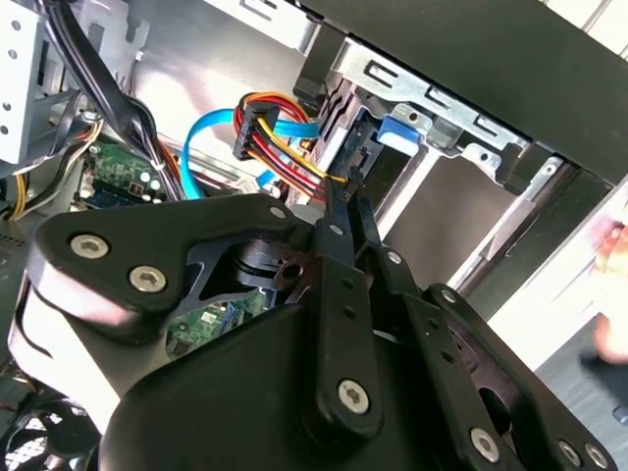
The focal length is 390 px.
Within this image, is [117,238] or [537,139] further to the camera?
[537,139]

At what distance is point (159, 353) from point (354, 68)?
0.365 feet

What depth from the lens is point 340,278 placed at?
0.303 feet

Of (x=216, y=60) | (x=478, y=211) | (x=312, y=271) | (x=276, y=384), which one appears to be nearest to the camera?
(x=276, y=384)

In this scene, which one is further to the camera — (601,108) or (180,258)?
(601,108)

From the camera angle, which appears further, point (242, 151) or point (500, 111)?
point (242, 151)

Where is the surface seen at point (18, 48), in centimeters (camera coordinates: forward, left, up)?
(13.6, 10.4, 6.5)

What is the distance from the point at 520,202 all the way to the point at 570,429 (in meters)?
0.102

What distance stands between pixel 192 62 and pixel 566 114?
24.9 cm

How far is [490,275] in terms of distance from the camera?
0.566 feet

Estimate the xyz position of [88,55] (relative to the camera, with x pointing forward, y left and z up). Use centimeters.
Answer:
(17.1, 10.0, 7.9)

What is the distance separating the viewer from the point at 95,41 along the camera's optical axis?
22.7 centimetres

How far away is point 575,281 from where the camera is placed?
39.0 centimetres

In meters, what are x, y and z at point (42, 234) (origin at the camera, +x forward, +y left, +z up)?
(0.068, 0.048, 0.000)

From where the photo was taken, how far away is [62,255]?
0.217ft

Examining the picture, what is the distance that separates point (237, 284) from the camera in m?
0.111

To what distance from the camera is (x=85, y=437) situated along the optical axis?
327 millimetres

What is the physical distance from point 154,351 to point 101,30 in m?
0.229

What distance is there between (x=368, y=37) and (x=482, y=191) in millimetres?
123

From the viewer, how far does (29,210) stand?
0.319 meters

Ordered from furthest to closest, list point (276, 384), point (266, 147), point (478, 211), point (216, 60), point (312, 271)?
point (216, 60) → point (478, 211) → point (266, 147) → point (312, 271) → point (276, 384)

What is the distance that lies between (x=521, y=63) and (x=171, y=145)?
26.0 cm

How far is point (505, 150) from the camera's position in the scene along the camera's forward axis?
15.8 centimetres
